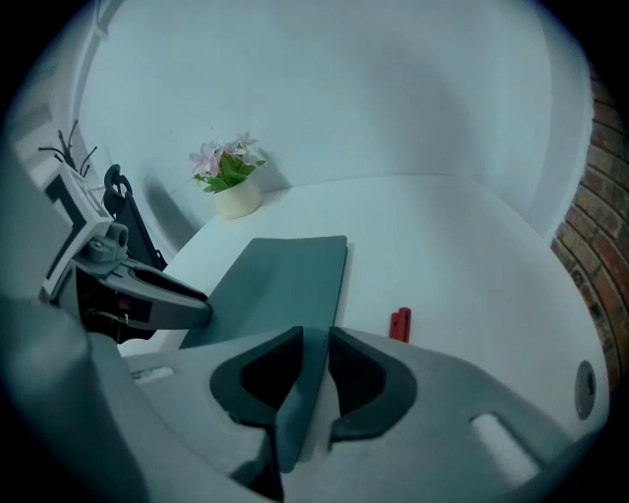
Question: What's the camera's distance to the notebook at pixel column 280, row 280? Tell me briefly.
Answer: Somewhere near 15.7 cm.

Question: Which is the far one, the spot at pixel column 211, row 139 or the spot at pixel column 295, row 227? Tell me briefly.
Answer: The spot at pixel column 211, row 139 sits farther back.

Question: What distance is the spot at pixel column 394, row 244 from the camera at? Tell me briefly.
Answer: Roughly 18.0 cm.

